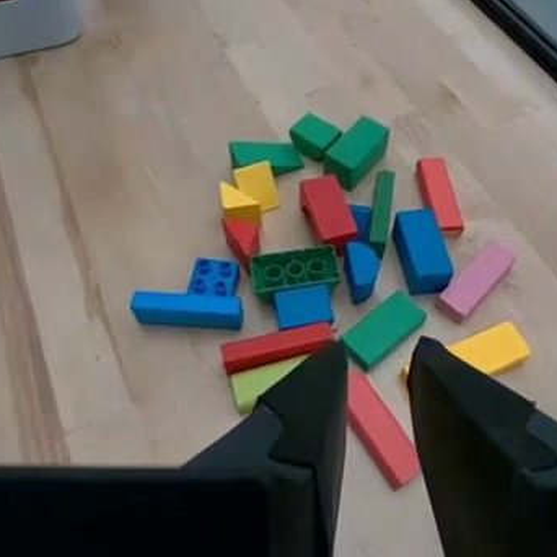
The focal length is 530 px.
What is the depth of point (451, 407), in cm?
7.9
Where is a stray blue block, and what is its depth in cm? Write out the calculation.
Position in the image: (419, 240)
Edge pixels: (409, 210), (435, 293)
Span in the image = sqrt((435 - 409)^2 + (293 - 210)^2) = 87 px
Actual span: about 6.8 cm
Depth = focal length * actual span / span in the image = 530 * 6.8 / 87 = 41.4 cm
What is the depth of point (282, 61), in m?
0.55
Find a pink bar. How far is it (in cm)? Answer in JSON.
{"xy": [473, 282], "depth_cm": 40.2}
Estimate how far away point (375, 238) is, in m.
0.41
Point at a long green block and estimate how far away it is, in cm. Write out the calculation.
Position in the image: (249, 152)
Edge pixels: (232, 158), (302, 158)
Span in the image = 302 - 232 = 70 px
Actual span: about 6.2 cm
Depth = focal length * actual span / span in the image = 530 * 6.2 / 70 = 46.9 cm
